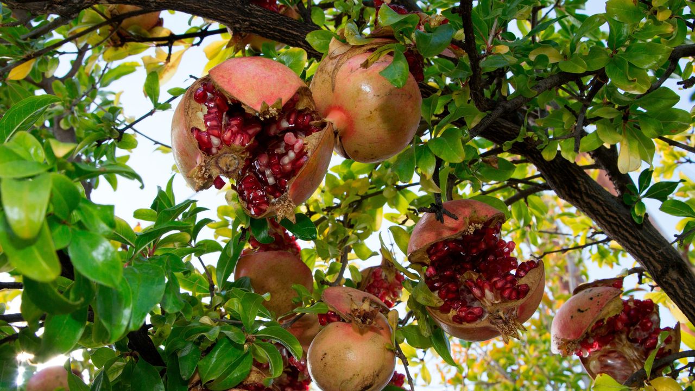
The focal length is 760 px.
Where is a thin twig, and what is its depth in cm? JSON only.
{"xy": [574, 247], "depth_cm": 79.1}
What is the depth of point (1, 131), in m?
0.445
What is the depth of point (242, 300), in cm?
57.0
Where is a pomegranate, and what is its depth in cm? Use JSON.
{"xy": [252, 135], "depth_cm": 56.1}
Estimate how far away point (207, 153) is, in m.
0.544
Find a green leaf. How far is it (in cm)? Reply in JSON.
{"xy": [144, 289], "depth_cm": 41.5}
